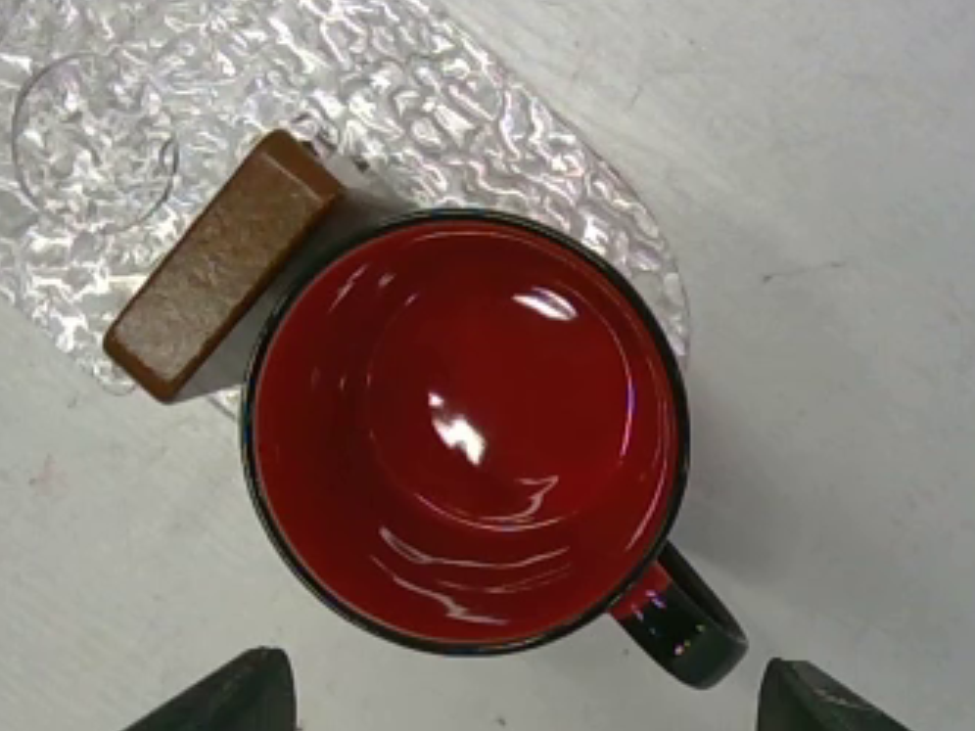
- Could you work out how far sideways the hand must move to line up with the red cup near [468, 394]?
- left 1.7 centimeters
- how far ahead of the gripper tips is the red cup near [468, 394] along its axis
(1) 14.3 centimeters (2) 8.5 centimeters
- 1
